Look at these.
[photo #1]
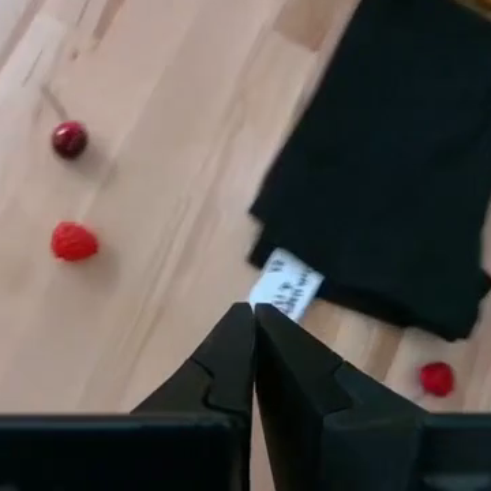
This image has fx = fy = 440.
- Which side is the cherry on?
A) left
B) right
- A
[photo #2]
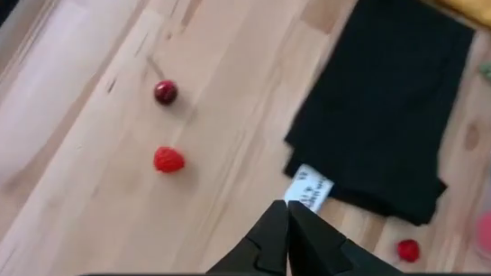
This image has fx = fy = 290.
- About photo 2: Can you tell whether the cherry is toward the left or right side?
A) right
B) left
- B
